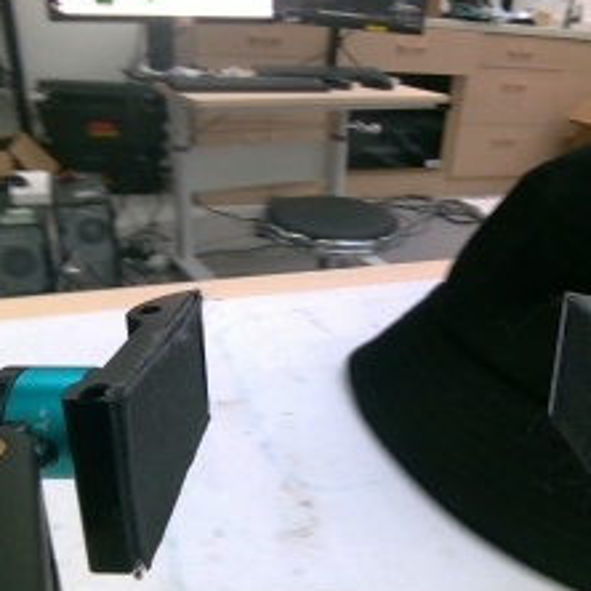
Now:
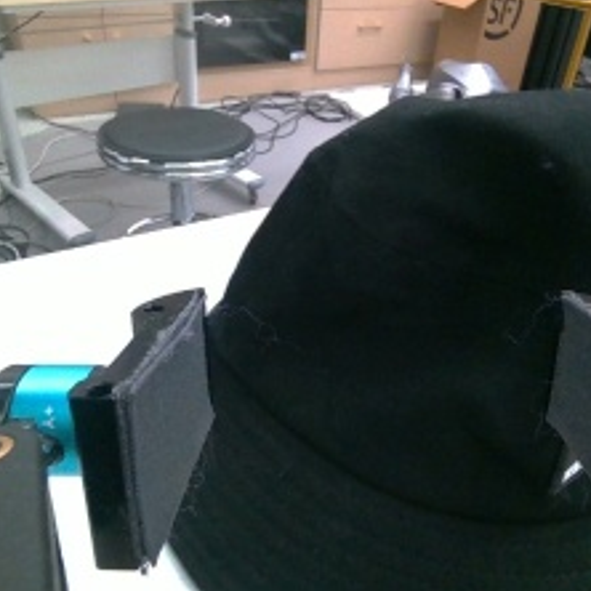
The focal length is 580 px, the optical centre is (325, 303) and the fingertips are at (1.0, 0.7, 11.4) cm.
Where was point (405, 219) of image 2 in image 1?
out of view
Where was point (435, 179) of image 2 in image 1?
out of view
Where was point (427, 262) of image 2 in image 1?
out of view
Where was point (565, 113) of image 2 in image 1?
out of view
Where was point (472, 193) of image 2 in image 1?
out of view
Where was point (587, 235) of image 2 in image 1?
out of view
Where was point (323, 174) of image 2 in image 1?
[537, 186]
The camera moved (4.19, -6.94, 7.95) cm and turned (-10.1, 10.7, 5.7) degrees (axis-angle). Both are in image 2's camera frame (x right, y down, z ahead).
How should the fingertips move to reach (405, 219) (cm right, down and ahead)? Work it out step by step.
Same point in image 1: out of view, so can't triangulate
Depth by eye ≈ 18.9 cm
Right of the camera = (x - centre x) * depth / focal length = (405 - 325) * 18.9 / 580 = 2.6 cm
Down from the camera = (y - centre y) * depth / focal length = (219 - 303) * 18.9 / 580 = -2.7 cm
Offset = (right, down, depth) - fingertips = (2.6, -2.7, 18.9) - (1.0, 0.7, 11.4) = (1.6, -3.4, 7.5) cm
Between the fingers? no
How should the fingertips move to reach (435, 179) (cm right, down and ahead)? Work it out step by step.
Same point in image 1: out of view, so can't triangulate
Depth by eye ≈ 18.6 cm
Right of the camera = (x - centre x) * depth / focal length = (435 - 325) * 18.6 / 580 = 3.5 cm
Down from the camera = (y - centre y) * depth / focal length = (179 - 303) * 18.6 / 580 = -4.0 cm
Offset = (right, down, depth) - fingertips = (3.5, -4.0, 18.6) - (1.0, 0.7, 11.4) = (2.5, -4.7, 7.2) cm
Between the fingers? no
